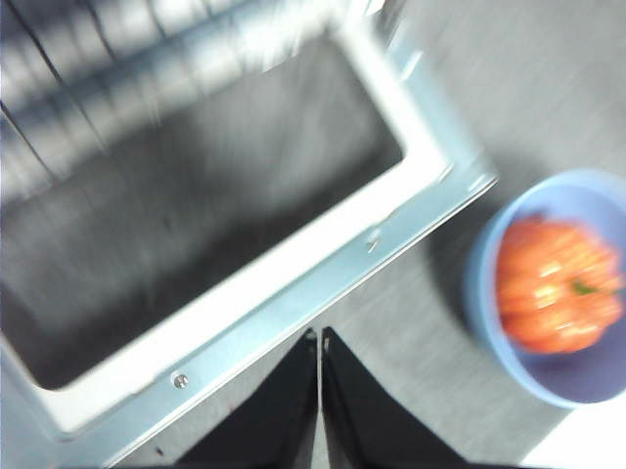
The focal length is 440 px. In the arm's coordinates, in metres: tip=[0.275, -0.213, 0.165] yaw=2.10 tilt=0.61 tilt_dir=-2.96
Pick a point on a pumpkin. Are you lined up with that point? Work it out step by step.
Pumpkin: pixel (559, 280)
Where the gripper would land if lowered vertically: (276, 327)
Gap right in the image ≈ 0.162 m
Gap up in the image ≈ 0.025 m
Image right, in the arm's axes = (cos(yaw), sin(yaw)) = (cos(2.10), sin(2.10)) = (-0.505, 0.863)
Image up, in the arm's axes = (-sin(yaw), cos(yaw)) = (-0.863, -0.505)
Move = gap right × image right + gap up × image up = 0.162 × (-0.505, 0.863) + 0.025 × (-0.863, -0.505) = (-0.103, 0.127) m
Goal = tip + move = (0.275, -0.213) + (-0.103, 0.127) = (0.172, -0.086) m
Distance to move = √((-0.103)² + 0.127²) = 0.164 m
Lined up (within 0.02 m)? 0.164 ≥ 0.02, so no
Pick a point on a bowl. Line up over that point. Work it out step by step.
Bowl: pixel (585, 195)
Where the gripper would land if lowered vertically: (276, 327)
Gap right in the image ≈ 0.198 m
Gap up in the image ≈ 0.081 m
Image right, in the arm's axes = (cos(yaw), sin(yaw)) = (cos(2.10), sin(2.10)) = (-0.505, 0.863)
Image up, in the arm's axes = (-sin(yaw), cos(yaw)) = (-0.863, -0.505)
Move = gap right × image right + gap up × image up = 0.198 × (-0.505, 0.863) + 0.081 × (-0.863, -0.505) = (-0.170, 0.130) m
Goal = tip + move = (0.275, -0.213) + (-0.170, 0.130) = (0.105, -0.083) m
Distance to move = √((-0.170)² + 0.130²) = 0.214 m
Lined up before the move (within 0.02 m)? 0.214 ≥ 0.02, so no
